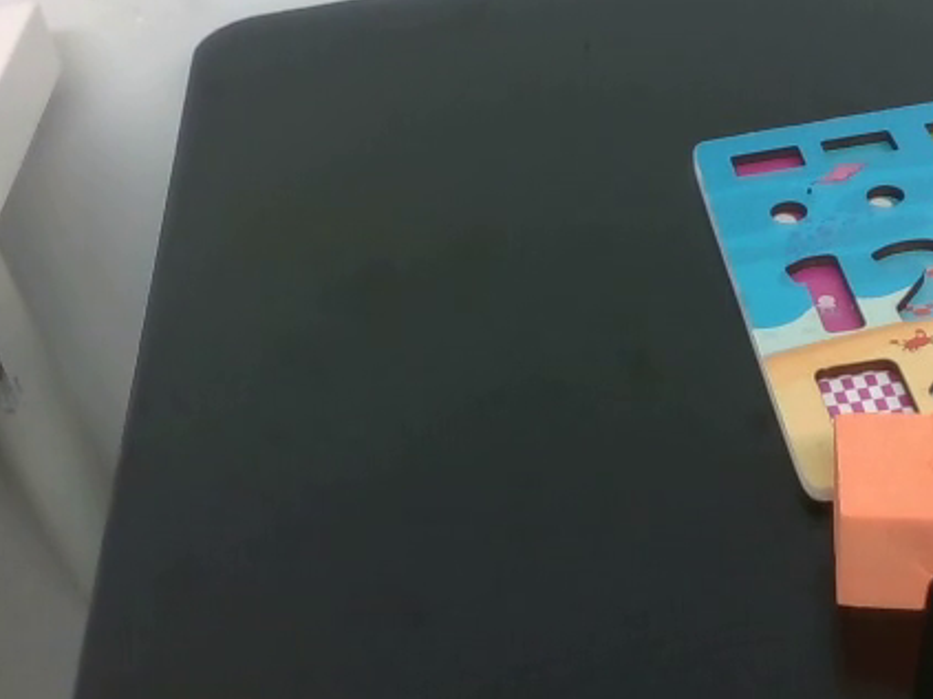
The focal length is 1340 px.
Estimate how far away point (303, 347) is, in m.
0.435
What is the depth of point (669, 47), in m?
0.560
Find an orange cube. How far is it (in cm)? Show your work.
Pixel: (912, 488)
Opposite edges: (913, 415), (913, 607)
Size in pixels = 607 - 415 = 192 px
Physical size ≈ 4.7 cm
Depth = focal length × physical size / size in pixels = 1340 × 4.7 / 192 = 32.8 cm
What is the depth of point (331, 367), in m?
0.426
